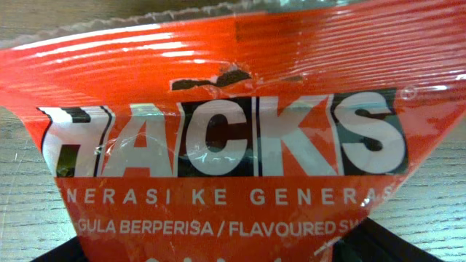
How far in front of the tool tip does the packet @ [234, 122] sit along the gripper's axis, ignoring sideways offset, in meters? 0.009 meters
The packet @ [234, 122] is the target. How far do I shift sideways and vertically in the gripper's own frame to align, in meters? right: 0.001 meters, then up: 0.037 meters
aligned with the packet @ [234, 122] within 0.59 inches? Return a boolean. false
